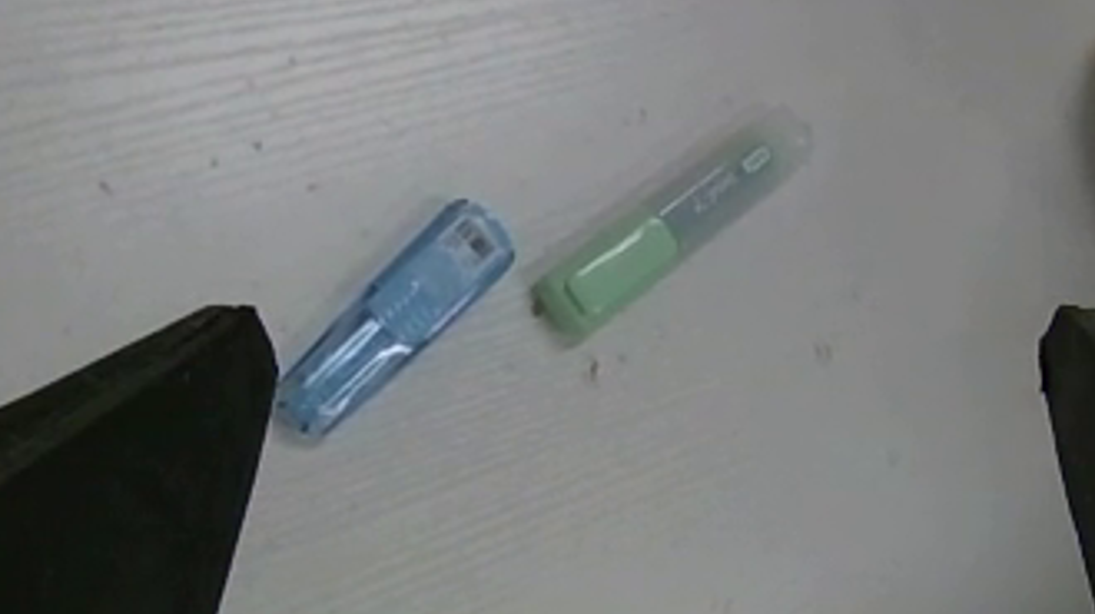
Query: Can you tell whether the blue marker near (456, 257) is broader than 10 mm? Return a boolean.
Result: True
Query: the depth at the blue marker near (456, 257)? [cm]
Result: 39 cm
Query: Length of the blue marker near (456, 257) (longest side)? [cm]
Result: 8 cm
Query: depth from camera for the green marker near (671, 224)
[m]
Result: 0.44 m
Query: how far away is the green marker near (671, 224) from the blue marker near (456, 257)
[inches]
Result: 3 in
